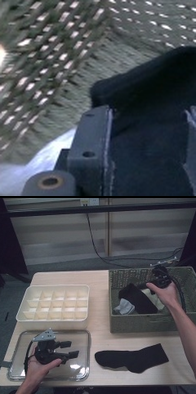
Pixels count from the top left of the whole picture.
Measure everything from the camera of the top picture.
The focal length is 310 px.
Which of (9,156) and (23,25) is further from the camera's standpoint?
(9,156)

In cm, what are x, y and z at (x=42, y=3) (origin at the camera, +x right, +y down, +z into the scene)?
(-3.5, -6.1, 20.6)

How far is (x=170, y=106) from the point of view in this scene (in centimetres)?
17.2

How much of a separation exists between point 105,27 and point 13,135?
11.5 cm

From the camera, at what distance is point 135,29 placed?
0.840 ft

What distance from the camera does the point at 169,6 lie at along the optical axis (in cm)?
20.4

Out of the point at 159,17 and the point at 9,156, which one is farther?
the point at 9,156

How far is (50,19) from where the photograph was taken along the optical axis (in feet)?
0.715

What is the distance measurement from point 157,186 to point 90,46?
14.9 cm

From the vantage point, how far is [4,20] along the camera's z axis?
19.0 centimetres

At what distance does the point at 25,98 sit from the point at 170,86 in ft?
0.358

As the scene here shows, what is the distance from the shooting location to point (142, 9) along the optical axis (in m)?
0.226

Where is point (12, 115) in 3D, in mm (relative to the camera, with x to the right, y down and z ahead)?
(-61, 13, 229)

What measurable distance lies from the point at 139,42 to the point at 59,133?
99mm

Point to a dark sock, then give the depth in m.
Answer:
[156,156], 0.157 m

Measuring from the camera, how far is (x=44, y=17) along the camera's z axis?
0.700ft

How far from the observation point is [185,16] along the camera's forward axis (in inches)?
8.06

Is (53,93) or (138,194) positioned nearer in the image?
(138,194)
